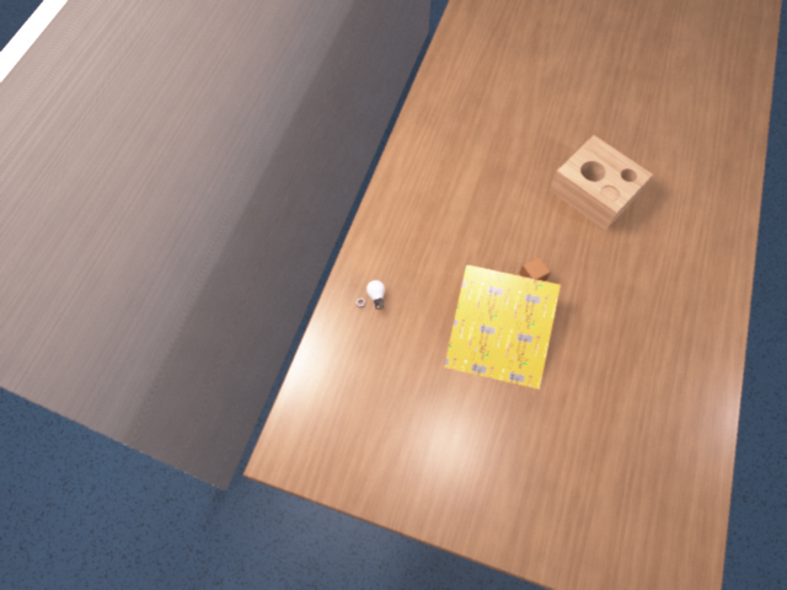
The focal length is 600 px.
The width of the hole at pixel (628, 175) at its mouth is 2.6 centimeters.
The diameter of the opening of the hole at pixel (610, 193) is 3.1 centimeters.
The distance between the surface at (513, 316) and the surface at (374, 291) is 20.7 centimeters.
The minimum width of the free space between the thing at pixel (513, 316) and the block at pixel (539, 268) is 0.7 centimeters.
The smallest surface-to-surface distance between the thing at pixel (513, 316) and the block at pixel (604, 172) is 15.6 centimeters.
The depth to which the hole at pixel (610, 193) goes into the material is 0.4 centimeters.
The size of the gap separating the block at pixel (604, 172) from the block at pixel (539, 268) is 12.8 centimeters.
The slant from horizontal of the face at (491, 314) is 18°.
